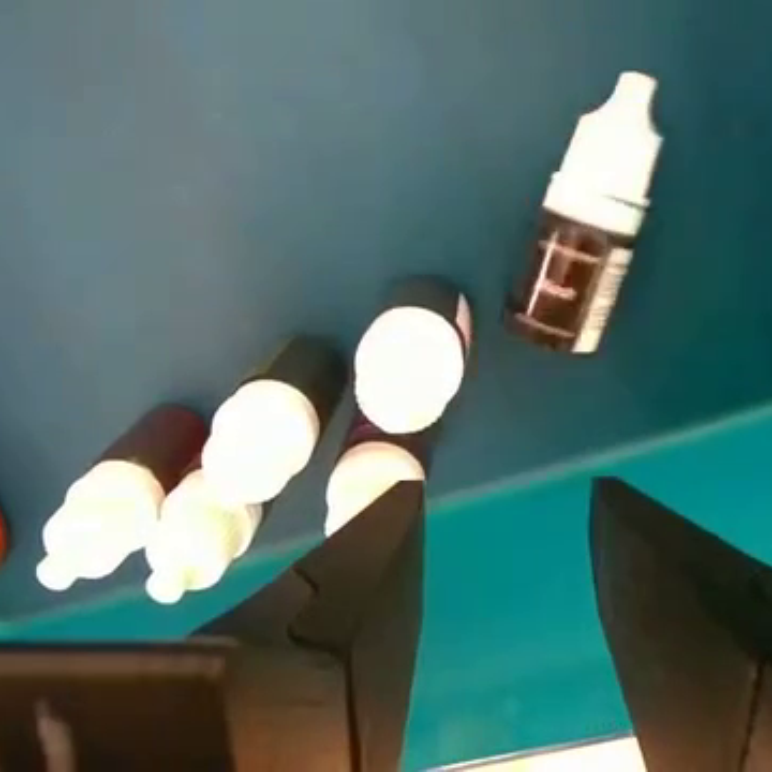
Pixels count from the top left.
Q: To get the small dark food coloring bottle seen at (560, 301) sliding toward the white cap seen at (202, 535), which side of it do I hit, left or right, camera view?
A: right
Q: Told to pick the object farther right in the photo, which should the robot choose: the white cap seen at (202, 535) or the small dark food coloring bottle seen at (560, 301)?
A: the small dark food coloring bottle
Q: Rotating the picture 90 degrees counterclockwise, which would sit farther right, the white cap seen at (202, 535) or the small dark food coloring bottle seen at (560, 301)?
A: the white cap
